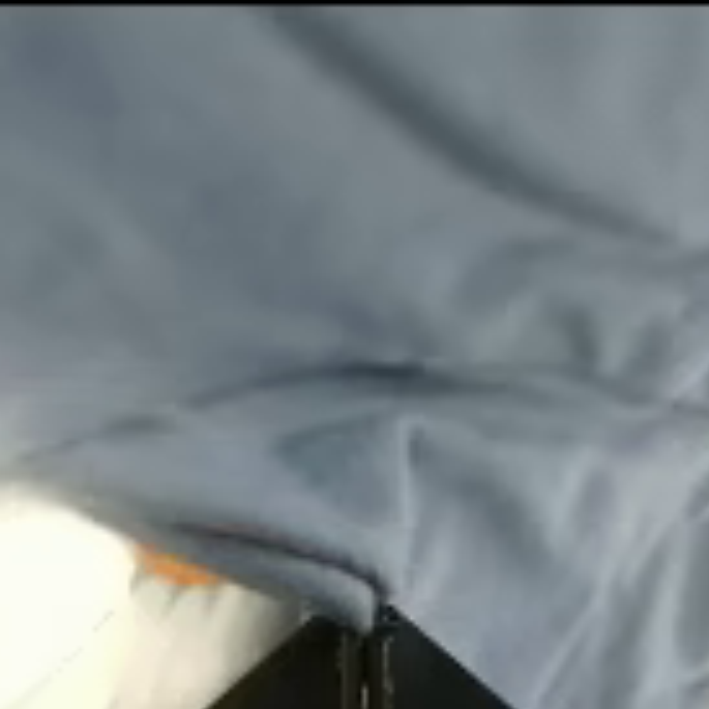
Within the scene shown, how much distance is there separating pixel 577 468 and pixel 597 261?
0.136 ft

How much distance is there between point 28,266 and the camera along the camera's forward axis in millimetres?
153

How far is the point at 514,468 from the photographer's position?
0.725 feet

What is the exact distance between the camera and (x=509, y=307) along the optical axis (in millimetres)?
206

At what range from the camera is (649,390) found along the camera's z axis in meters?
0.237

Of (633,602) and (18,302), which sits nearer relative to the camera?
(18,302)

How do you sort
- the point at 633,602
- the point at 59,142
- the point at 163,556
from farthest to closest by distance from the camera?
the point at 633,602, the point at 163,556, the point at 59,142

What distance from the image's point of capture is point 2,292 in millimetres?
153

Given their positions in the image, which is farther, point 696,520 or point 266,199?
point 696,520

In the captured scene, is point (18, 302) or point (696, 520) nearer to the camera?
point (18, 302)

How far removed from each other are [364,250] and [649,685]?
15.1cm

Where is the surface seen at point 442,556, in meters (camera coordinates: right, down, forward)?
(0.016, 0.036, 0.220)

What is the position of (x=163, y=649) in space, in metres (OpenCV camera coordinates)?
(-0.030, 0.047, 0.194)

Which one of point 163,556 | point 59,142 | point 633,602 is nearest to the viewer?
point 59,142

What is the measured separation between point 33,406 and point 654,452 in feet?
0.441

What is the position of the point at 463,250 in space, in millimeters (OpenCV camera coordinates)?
(17, -16, 196)

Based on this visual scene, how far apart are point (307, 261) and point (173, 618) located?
60 mm

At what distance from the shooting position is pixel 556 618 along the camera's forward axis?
0.807 ft

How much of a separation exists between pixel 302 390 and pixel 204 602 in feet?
0.124

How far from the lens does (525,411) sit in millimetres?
218

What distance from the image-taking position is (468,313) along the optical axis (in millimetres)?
201

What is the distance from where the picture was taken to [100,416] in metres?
0.169

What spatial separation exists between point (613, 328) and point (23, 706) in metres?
0.118
